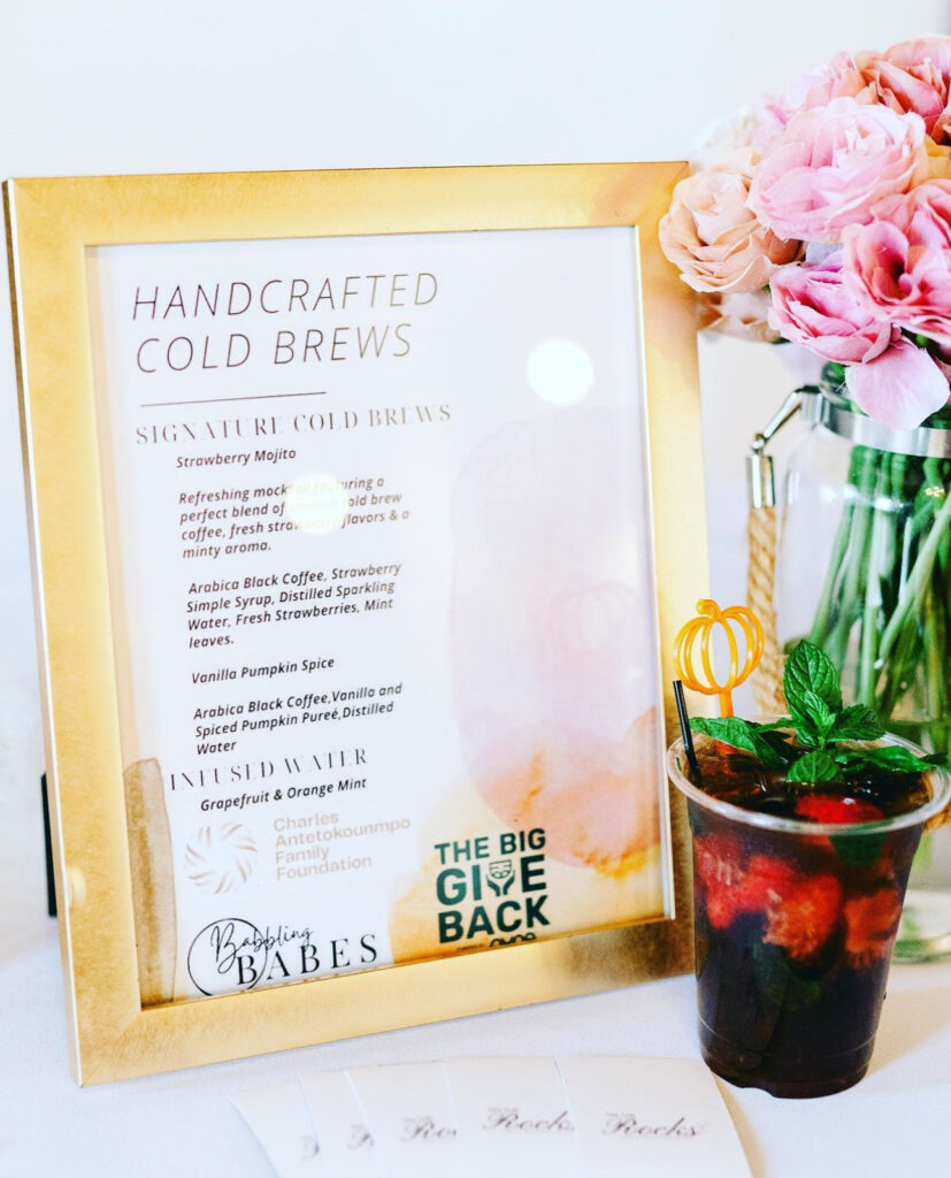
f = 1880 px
Q: Distance, the black drinking straw at pixel (685,726) to the fresh strawberry slice at pixel (837,810)? Measure in millimetres. Answer in JSON.
A: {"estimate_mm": 62}
Q: The mint leaf garnish at pixel (814,728) and the pink rose at pixel (836,168): distance? Measure in millimetres. Answer in JSON.
A: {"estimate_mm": 189}
Q: Distance of the fresh strawberry slice at pixel (837,810) from the lens? Measure in millimetres. Answer in JSON.
A: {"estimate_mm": 618}
Q: how far away is the black drinking straw at pixel (685,726) from the camera in this shot
Measure in millimetres. Answer in JSON.
A: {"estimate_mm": 651}
Q: Distance of the mint leaf garnish at pixel (814,728) from the lens? Measure in millimetres. Answer in JSON.
A: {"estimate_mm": 648}
Q: what is distance between the spot at pixel (207,755) and the green flower stem at pixel (874,586)
Measure in millimetres. Answer in JSON.
A: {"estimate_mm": 262}
Q: What's the straight distance from the spot at pixel (656,719) over to the spot at pixel (544,686)? Measure in millimetres. Answer in JSON.
A: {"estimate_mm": 46}
Q: Which of the pink rose at pixel (836,168) and the green flower stem at pixel (874,586) is the camera farther from? Answer in JSON.
A: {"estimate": "green flower stem"}
